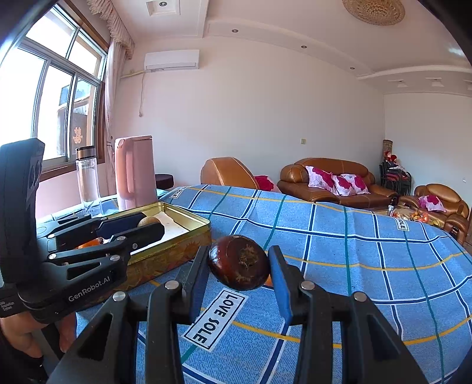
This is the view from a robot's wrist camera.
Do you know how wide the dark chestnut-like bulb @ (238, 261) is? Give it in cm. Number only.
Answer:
3.9
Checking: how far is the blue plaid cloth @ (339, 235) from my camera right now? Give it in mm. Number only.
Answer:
321
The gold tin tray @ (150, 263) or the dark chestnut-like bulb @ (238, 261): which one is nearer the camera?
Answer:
dark chestnut-like bulb
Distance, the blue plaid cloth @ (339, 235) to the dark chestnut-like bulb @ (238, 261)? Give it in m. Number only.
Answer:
0.301
